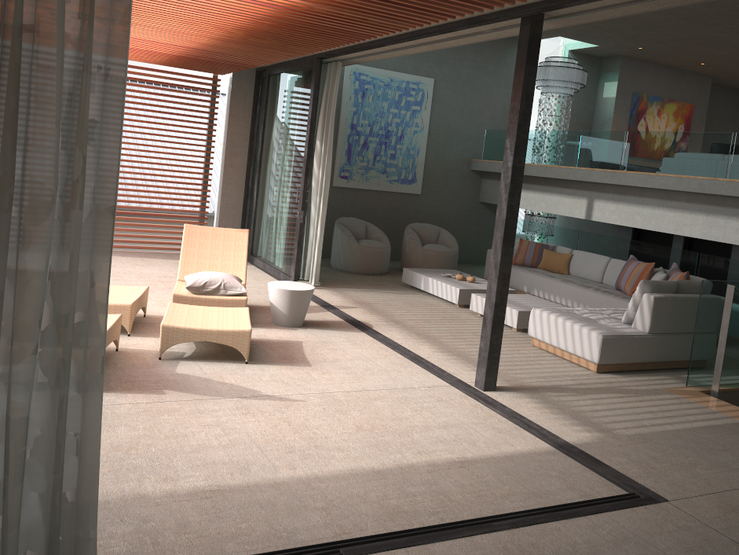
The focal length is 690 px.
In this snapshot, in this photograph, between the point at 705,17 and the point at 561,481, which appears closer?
the point at 561,481

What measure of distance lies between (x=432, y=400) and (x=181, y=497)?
228cm

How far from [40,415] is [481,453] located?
109 inches

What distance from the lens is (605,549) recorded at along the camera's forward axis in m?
3.38

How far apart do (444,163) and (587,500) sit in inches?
362

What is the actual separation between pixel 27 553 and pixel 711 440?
4427mm

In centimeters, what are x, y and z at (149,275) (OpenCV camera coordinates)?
(-275, -3, 872)

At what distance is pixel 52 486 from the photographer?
2.31m

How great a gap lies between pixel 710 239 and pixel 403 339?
4445 millimetres

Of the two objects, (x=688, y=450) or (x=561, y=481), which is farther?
(x=688, y=450)

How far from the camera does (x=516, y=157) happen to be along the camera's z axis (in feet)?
17.3

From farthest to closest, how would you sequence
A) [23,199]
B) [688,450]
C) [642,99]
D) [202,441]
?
[642,99], [688,450], [202,441], [23,199]

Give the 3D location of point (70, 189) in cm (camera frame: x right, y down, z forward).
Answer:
(-93, -27, 213)

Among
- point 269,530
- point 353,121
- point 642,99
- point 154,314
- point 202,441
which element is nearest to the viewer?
point 269,530

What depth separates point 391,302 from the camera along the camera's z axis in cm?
868

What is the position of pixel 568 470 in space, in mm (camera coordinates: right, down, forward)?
(1197, 1155, 4287)

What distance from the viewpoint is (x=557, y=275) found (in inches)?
388

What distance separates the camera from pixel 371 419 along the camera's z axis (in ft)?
15.6

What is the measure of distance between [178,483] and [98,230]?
181 cm

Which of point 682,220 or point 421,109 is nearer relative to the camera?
point 682,220

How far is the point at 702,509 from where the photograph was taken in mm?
3918

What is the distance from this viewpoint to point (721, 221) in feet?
27.9

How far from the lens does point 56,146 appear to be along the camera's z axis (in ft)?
6.80
